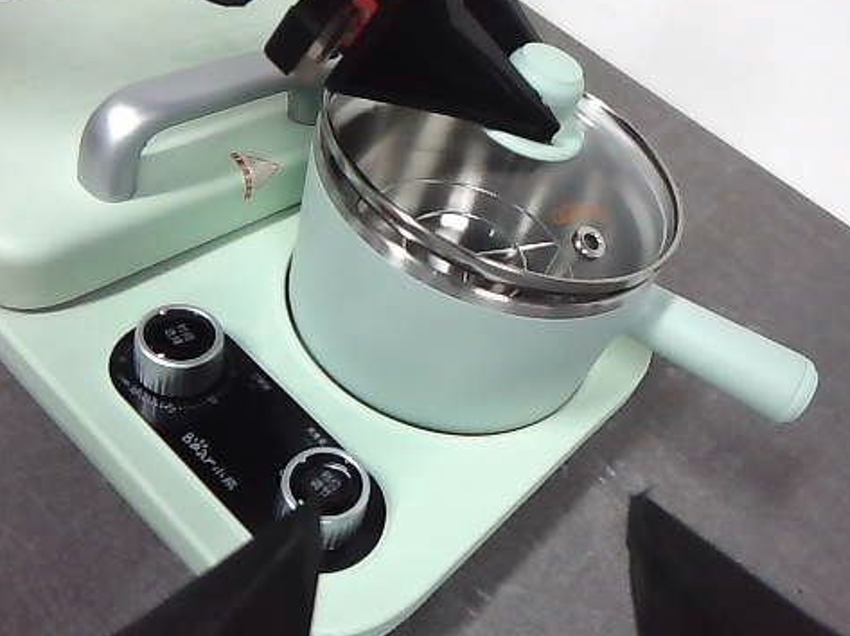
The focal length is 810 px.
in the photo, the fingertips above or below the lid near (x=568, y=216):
below
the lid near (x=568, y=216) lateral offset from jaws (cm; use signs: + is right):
+4.2
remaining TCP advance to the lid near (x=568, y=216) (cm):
24.6
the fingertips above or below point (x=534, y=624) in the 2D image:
above
